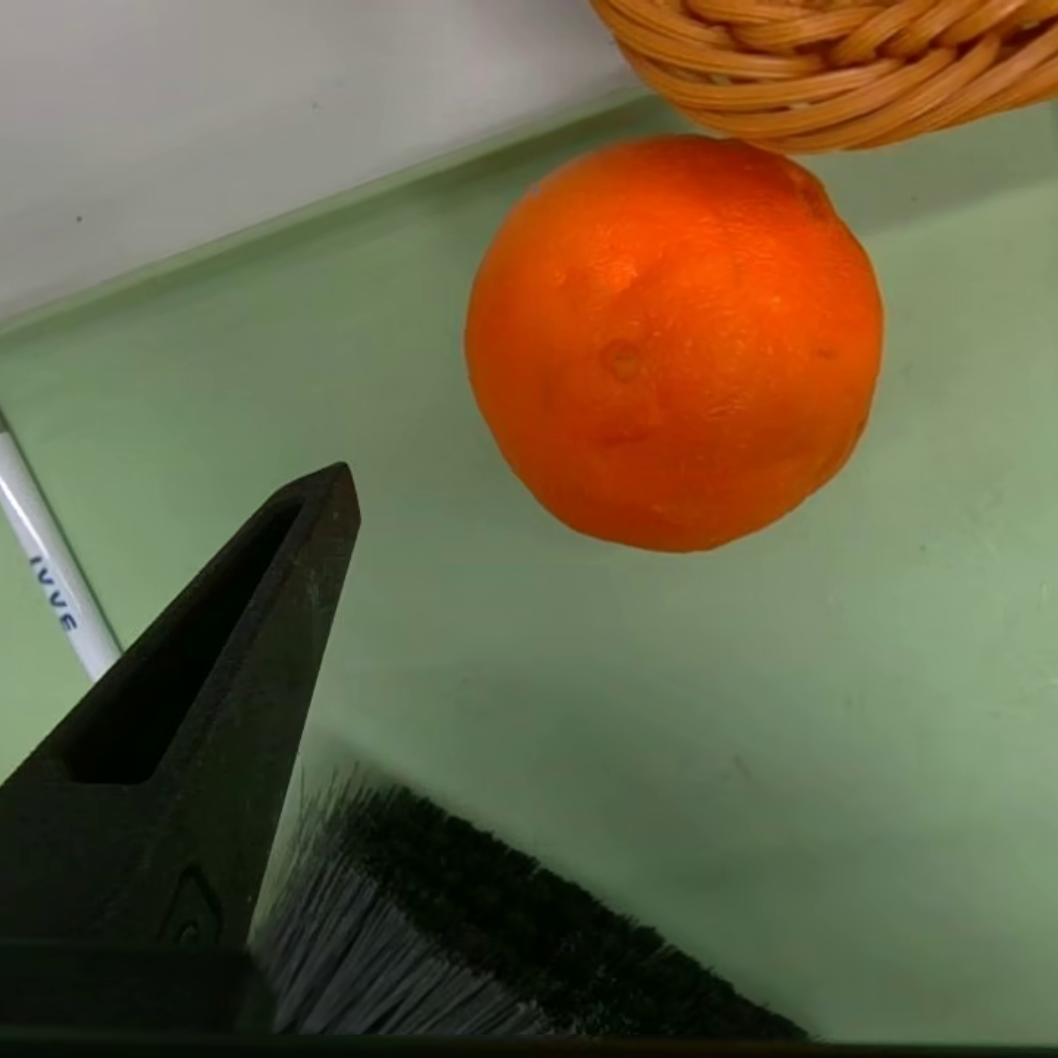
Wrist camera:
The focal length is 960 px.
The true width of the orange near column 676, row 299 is 6.6 centimetres.
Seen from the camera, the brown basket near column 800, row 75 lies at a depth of 12.2 centimetres.
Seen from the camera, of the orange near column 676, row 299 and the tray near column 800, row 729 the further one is the tray.
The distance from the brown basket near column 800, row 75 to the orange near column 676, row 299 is 3.4 centimetres.
